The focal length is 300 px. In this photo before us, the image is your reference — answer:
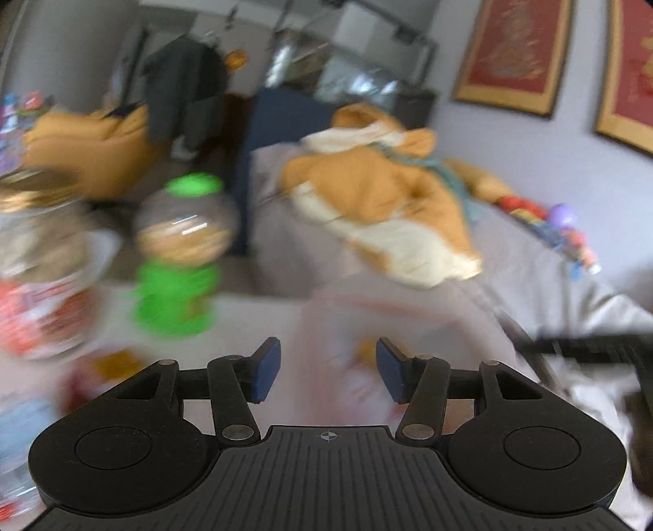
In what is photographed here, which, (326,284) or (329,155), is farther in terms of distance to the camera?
(329,155)

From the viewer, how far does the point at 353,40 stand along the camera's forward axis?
8.013 feet

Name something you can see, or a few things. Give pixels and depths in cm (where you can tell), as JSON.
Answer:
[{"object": "pink box", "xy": [387, 308], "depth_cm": 34.5}, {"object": "red label", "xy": [18, 316]}, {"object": "green gumball dispenser", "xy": [179, 261], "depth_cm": 25.3}]

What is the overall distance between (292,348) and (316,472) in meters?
0.28

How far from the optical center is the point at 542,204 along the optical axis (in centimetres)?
100.8

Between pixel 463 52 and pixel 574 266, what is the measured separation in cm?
151.6

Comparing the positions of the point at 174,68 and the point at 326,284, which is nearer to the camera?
the point at 326,284

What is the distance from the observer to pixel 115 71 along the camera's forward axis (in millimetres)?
3101

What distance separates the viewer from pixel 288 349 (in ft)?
1.04

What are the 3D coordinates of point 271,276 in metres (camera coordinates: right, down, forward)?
(-0.208, 0.026, 1.123)

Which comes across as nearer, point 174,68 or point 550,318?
point 550,318

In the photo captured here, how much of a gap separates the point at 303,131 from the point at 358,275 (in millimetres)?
947

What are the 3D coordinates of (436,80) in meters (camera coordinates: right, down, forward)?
(0.706, -1.221, 1.610)

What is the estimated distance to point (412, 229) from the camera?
84.0 centimetres

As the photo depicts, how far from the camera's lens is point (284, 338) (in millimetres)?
332

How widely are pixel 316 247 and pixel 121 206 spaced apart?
1465 mm

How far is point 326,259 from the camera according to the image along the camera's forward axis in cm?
83.4

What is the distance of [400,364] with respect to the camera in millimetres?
104
